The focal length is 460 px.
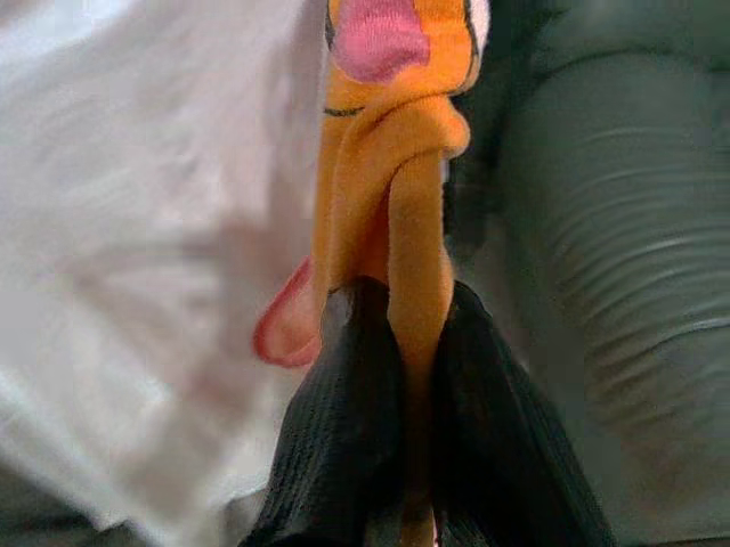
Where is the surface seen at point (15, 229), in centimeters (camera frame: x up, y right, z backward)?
(2.2, -18.1, -23.8)

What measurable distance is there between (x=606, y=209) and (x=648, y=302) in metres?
0.104

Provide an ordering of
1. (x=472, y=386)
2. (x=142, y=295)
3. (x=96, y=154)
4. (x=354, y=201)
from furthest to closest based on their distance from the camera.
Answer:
(x=142, y=295), (x=96, y=154), (x=354, y=201), (x=472, y=386)

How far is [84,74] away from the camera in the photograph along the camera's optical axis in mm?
231

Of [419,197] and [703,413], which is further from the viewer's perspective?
[703,413]

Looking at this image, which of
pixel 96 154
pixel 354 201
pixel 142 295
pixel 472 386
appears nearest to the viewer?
pixel 472 386

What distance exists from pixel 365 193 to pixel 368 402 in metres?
0.038

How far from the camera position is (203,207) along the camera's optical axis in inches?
12.83

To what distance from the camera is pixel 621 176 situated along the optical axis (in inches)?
17.84

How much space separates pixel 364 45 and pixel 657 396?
0.384 meters

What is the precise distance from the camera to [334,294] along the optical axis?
92 mm

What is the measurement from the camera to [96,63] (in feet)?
0.763

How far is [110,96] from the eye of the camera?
245 mm

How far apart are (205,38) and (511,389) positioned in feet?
0.935

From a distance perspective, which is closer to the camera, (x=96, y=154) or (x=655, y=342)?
(x=96, y=154)

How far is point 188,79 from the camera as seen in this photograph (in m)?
0.275

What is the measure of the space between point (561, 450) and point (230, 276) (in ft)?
1.122

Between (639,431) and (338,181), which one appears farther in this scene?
(639,431)

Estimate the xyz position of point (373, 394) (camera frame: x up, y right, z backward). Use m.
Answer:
(-0.016, 0.001, -0.060)

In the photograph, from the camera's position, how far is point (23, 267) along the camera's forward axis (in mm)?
249

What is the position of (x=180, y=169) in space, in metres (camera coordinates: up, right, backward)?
(0.067, -0.120, -0.299)

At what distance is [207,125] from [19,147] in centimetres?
10.6

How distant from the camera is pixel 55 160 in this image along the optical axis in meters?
0.238
